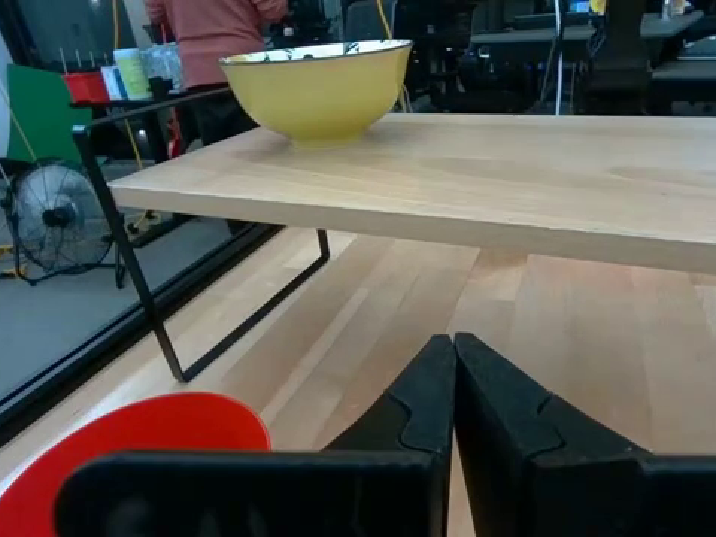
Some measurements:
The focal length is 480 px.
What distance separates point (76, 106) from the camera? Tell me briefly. The range from the camera to point (76, 106) is 266.8 cm.
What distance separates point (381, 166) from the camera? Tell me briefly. The range from the camera to point (381, 166) is 26.3 cm.
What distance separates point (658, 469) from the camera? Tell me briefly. The range from the camera to point (658, 469) is 3.2 cm.
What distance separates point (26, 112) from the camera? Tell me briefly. The range from the camera to point (26, 112) is 330.9 cm.
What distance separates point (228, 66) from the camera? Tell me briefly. The range from the camera to point (228, 66) is 25.7 cm.
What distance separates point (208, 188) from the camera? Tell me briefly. The range from the camera to point (208, 188) is 25.8 cm.
